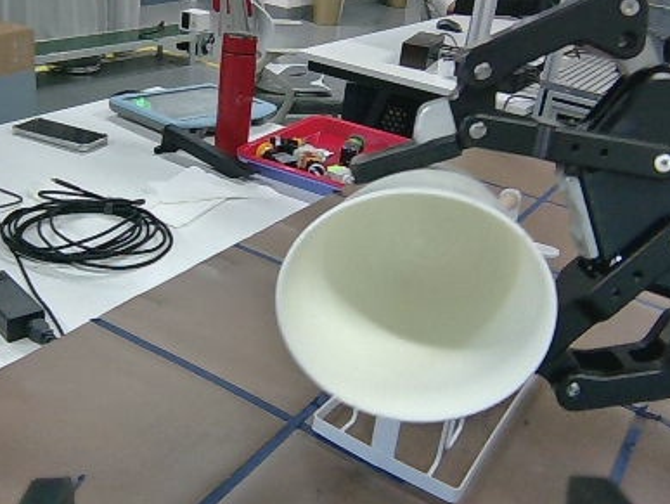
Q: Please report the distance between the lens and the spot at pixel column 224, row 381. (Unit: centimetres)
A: around 73.2 cm
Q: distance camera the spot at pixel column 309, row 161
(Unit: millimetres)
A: around 1391 mm
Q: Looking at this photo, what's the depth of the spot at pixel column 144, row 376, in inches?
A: around 28.2 in
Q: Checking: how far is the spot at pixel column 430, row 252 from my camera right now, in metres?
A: around 0.307 m
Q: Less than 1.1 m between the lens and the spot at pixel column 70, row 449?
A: yes
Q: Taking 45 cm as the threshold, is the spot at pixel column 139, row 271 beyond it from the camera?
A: yes
